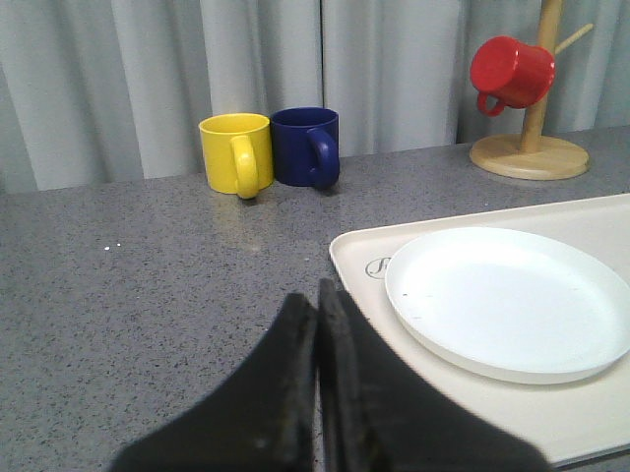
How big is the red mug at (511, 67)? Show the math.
Physical span ≈ 8.6 cm
Edges: (504, 36), (521, 107)
Apparent span = √((521 − 504)² + (107 − 36)²) = 73 px
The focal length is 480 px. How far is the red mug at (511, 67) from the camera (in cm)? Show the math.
Depth = focal length × physical span ÷ apparent span = 480 × 8.6 ÷ 73 = 56.5 cm
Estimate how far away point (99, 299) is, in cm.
42.7
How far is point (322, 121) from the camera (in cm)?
65.1
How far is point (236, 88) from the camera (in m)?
0.64
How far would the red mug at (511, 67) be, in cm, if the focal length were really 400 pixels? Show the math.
Depth = focal length × physical span ÷ apparent span = 400 × 8.6 ÷ 73 = 47.1 cm
